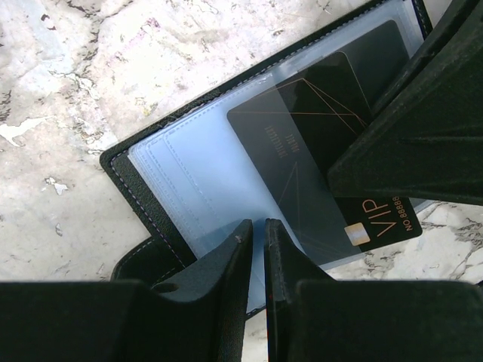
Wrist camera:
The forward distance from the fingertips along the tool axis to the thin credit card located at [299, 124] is 3 cm.
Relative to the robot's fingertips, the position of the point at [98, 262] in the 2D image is lower.
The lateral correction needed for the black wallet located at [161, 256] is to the left.
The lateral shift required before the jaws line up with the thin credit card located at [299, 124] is 2 cm right.
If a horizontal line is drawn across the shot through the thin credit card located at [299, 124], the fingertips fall below it.
